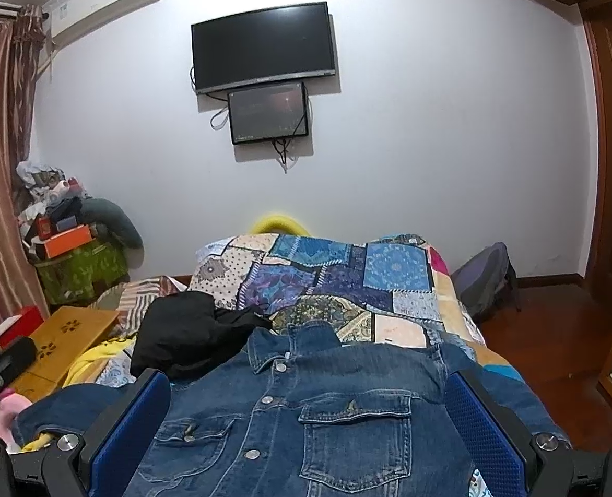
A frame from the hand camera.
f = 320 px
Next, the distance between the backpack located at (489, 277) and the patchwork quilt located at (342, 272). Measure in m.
1.009 meters
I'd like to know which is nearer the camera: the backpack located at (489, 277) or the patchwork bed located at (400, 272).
The patchwork bed
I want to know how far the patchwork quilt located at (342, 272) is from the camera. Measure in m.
0.923 meters
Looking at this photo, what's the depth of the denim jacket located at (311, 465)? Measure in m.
0.274 meters
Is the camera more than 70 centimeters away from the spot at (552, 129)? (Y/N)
Y
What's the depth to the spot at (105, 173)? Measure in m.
1.687 meters
